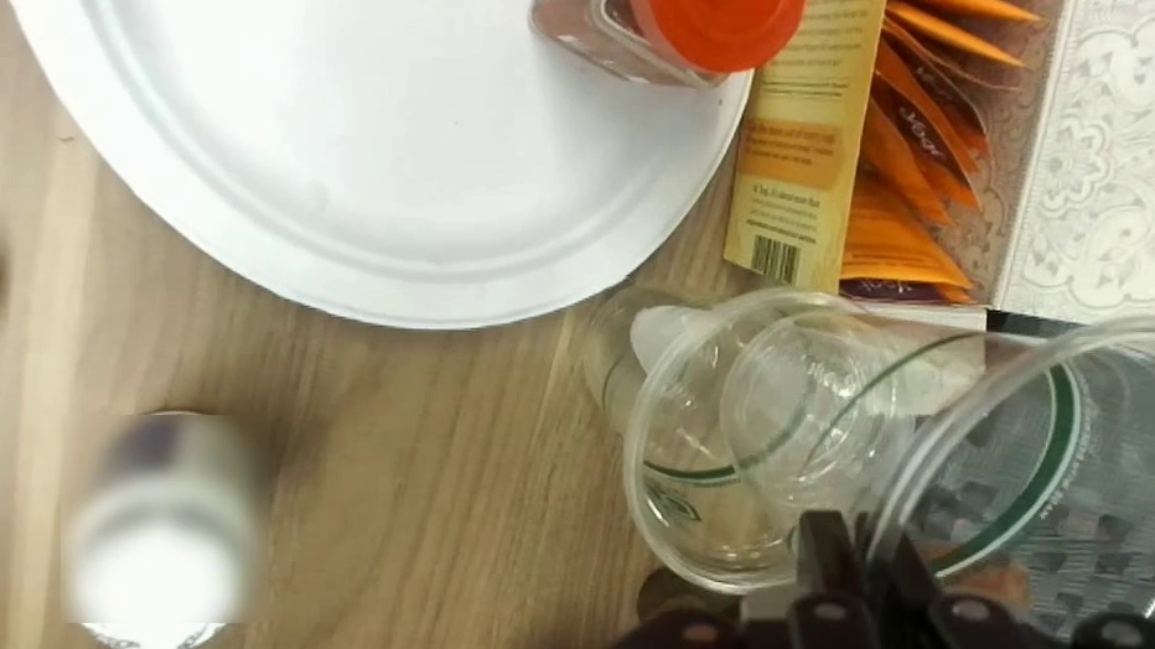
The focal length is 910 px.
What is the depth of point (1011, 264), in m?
0.319
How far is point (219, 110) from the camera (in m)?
0.273
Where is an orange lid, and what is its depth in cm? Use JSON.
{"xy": [724, 32], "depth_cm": 22.1}
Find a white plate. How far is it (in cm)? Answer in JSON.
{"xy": [404, 162], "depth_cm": 30.1}
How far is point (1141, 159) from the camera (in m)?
0.295
